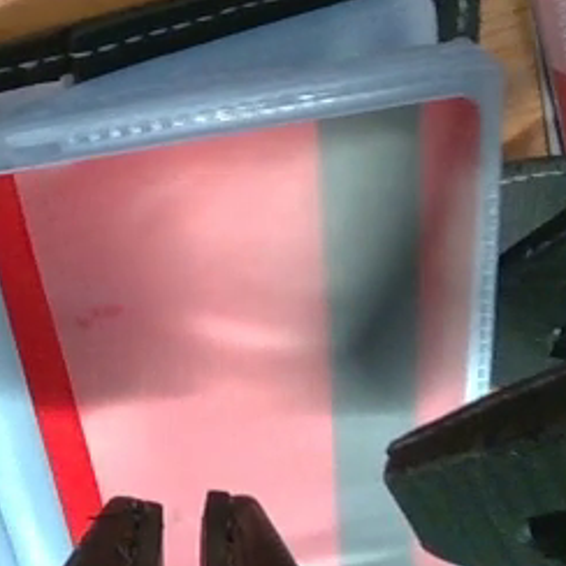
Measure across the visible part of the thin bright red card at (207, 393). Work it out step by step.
Actual size ≈ 5.4 cm
Edges: (41, 423), (470, 346)
Size in pixels = √((470 - 41)² + (423 - 346)²) = 436 px
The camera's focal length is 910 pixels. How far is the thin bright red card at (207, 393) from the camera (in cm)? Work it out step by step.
Distance from the camera = focal length × actual size / size in pixels = 910 × 5.4 / 436 = 11.3 cm
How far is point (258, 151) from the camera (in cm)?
9.6
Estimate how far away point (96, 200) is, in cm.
9.6
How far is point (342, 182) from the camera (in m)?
0.10
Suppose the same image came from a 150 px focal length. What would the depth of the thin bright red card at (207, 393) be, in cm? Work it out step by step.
Distance from the camera = focal length × actual size / size in pixels = 150 × 5.4 / 436 = 1.9 cm
